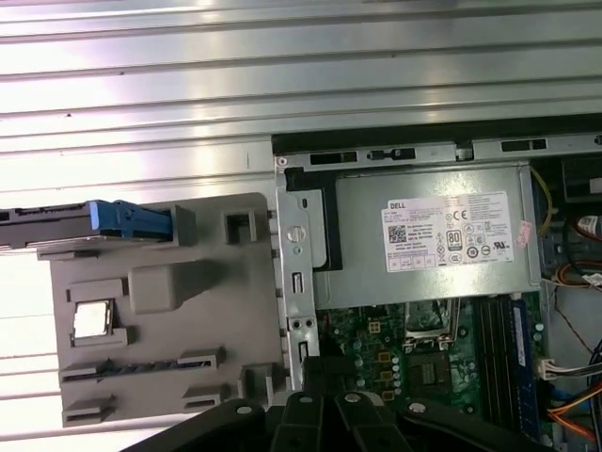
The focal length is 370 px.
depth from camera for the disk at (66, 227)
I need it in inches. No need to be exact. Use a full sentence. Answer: From the viewpoint of this photo, the disk at (66, 227) is 9 inches away.
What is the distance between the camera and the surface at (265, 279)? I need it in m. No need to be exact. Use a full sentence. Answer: Looking through the camera, the surface at (265, 279) is about 0.37 meters away.
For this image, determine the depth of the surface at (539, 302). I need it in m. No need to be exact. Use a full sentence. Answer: The camera is separated from the surface at (539, 302) by 0.37 meters.
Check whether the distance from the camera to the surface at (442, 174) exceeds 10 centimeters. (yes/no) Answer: Yes
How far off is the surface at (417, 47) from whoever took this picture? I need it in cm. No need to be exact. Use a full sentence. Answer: The surface at (417, 47) lies at roughly 39 centimeters from the camera.
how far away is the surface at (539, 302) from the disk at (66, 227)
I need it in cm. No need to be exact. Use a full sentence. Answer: The real-world distance between the disk at (66, 227) and the surface at (539, 302) is approximately 41 centimeters.
